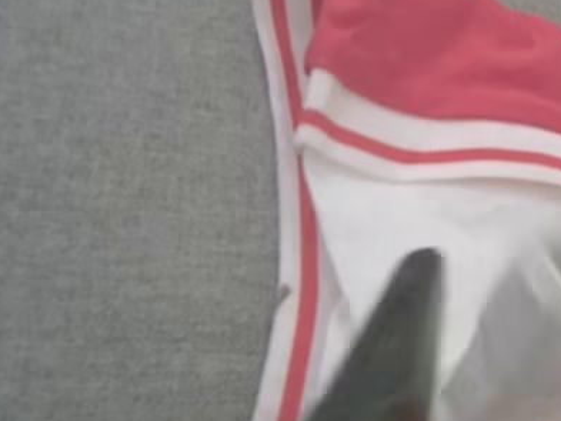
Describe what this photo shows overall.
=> A red and white piece of clothing with striped trim lies on a plain grey woven surface. Part of the red fabric is folded over the white area. A blurry dark finger-like shape and a pale grey shape reach in from the bottom of the view.
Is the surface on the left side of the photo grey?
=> Yes, it's grey.
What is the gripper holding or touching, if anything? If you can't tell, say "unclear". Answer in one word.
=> Unclear
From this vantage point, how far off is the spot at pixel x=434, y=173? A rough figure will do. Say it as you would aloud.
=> seventeen centimetres
